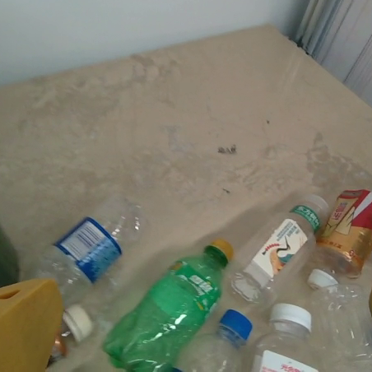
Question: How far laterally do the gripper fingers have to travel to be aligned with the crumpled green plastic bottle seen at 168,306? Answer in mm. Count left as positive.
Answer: +39

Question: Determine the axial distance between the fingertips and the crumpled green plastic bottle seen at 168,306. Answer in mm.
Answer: 135

